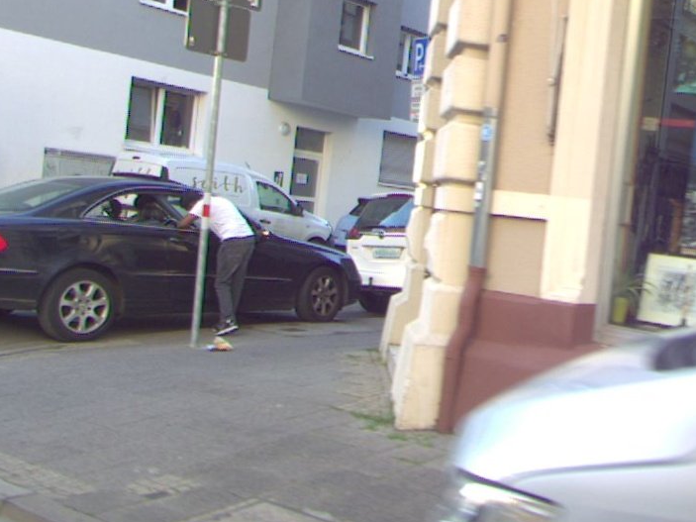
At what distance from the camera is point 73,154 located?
62.9 feet

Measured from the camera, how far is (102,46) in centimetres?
1973

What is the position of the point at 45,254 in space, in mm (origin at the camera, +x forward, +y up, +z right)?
(9096, 66, -2427)

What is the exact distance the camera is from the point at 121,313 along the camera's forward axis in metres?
9.61

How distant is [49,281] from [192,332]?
1971 mm

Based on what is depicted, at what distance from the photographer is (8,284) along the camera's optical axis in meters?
8.88

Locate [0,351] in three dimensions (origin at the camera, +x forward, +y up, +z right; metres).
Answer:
(8.89, -0.70, -2.70)

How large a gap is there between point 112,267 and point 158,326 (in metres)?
1.63

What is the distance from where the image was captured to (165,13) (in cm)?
2060

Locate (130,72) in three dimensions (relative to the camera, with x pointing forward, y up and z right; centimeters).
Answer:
(2019, 348, -394)

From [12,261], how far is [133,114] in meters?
12.2

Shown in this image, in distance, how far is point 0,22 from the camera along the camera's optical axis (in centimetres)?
1842

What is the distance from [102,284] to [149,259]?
47 cm

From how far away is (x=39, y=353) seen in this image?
8.87m

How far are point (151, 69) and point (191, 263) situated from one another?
11481mm

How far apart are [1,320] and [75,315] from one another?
1.27 metres

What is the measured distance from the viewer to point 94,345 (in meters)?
9.41

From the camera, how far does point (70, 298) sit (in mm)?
9298
